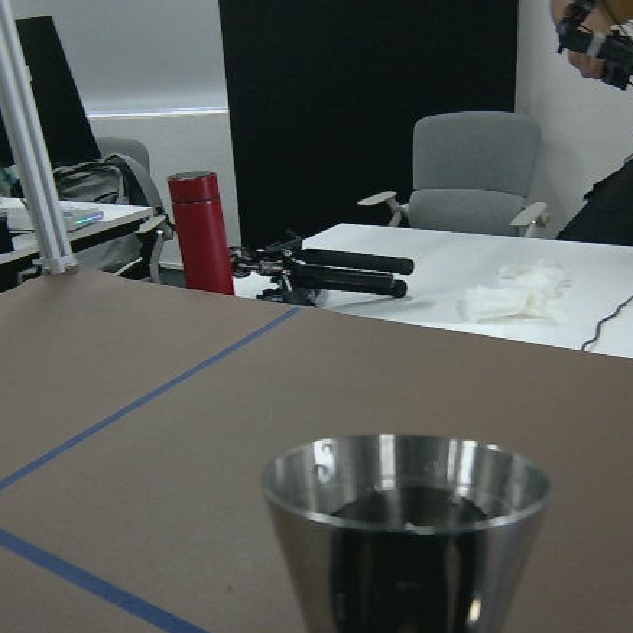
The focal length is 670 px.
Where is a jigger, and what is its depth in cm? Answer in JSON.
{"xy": [406, 534], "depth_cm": 17.0}
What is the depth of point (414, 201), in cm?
230.4
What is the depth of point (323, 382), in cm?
56.9
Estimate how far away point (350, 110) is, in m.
2.476
